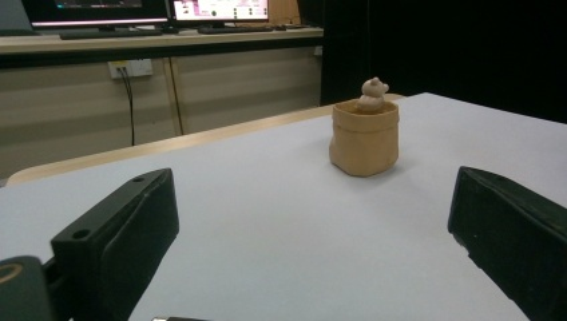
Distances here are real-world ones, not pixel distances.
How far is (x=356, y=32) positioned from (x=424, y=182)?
1.215m

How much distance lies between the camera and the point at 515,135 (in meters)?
0.458

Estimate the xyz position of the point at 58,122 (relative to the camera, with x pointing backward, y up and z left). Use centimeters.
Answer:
(-119.9, 16.0, 94.0)

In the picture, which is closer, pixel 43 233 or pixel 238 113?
pixel 43 233

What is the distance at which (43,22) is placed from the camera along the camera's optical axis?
1318mm

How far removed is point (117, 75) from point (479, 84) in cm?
136.6

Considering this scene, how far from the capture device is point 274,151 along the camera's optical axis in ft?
1.334

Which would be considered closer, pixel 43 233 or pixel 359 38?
pixel 43 233

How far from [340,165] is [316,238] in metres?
0.123

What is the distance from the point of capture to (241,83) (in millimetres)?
1611

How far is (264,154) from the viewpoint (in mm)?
401

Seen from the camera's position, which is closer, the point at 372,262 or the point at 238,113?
the point at 372,262

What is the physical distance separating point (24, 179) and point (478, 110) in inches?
30.13

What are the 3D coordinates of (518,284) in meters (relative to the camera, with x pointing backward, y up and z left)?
(-0.068, -0.029, -0.055)

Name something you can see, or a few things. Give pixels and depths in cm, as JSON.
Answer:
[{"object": "cup", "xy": [364, 137], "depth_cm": 31.9}]

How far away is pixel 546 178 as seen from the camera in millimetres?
345

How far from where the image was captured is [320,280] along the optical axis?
217 millimetres

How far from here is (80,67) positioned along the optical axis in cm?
116.9
